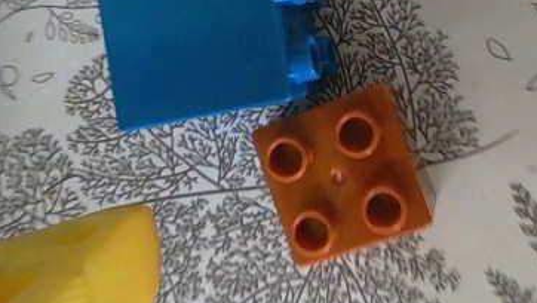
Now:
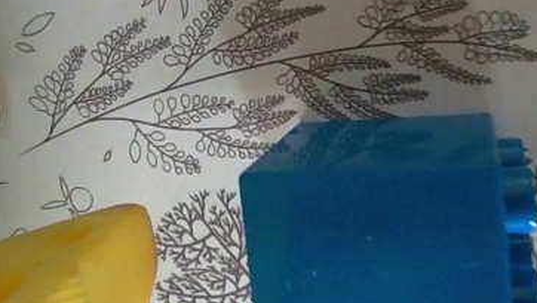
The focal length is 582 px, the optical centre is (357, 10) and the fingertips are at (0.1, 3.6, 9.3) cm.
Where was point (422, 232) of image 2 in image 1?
[219, 0]
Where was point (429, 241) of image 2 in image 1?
[224, 5]
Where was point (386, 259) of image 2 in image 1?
[196, 24]
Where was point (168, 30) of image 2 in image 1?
out of view
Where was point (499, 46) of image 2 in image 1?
out of view
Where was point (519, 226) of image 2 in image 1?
out of view
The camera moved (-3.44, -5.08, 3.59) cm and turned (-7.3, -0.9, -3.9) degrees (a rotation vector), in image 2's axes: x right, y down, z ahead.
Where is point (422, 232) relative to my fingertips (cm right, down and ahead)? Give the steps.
In image 1: (219, 0)
Lens distortion: small
Without the rotation = (219, 0) rotated by (7.3, 0.9, 3.9) degrees = (231, -84)
Parallax in y = -84 - 232 = -316 px
Pixels from centre = -84 - 10 = -94 px
Depth = (focal length · move down - pixels from centre · move ahead) / parallax = (582 · (-5.08) - (-94) · 3.59) / (-316) = (-2956.56 - (-337.46)) / (-316) = -2619.1 / (-316) = 8.3 cm
Right of the camera = (x - centre x) · depth / focal length = (422 - 357) · 8.3 / 582 = 0.9 cm
Down from the camera = (y - centre y) · depth / focal length = (232 - 10) · 8.3 / 582 = 3.2 cm
Offset = (right, down, depth) - fingertips = (0.9, 3.2, 8.3) - (0.1, 3.6, 9.3) = (0.8, -0.4, -1.0) cm
Between the fingers? yes
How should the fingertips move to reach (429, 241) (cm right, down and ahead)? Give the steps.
In image 1: (224, 5)
Lens distortion: small
Without the rotation = (224, 5) rotated by (7.3, 0.9, 3.9) degrees = (235, -78)
Parallax in y = -78 - 241 = -319 px
Pixels from centre = -78 - 10 = -88 px
Depth = (focal length · move down - pixels from centre · move ahead) / parallax = (582 · (-5.08) - (-88) · 3.59) / (-319) = (-2956.56 - (-315.92)) / (-319) = -2640.64 / (-319) = 8.3 cm
Right of the camera = (x - centre x) · depth / focal length = (429 - 357) · 8.3 / 582 = 1.0 cm
Down from the camera = (y - centre y) · depth / focal length = (241 - 10) · 8.3 / 582 = 3.3 cm
Offset = (right, down, depth) - fingertips = (1.0, 3.3, 8.3) - (0.1, 3.6, 9.3) = (0.9, -0.3, -1.0) cm
Between the fingers? yes
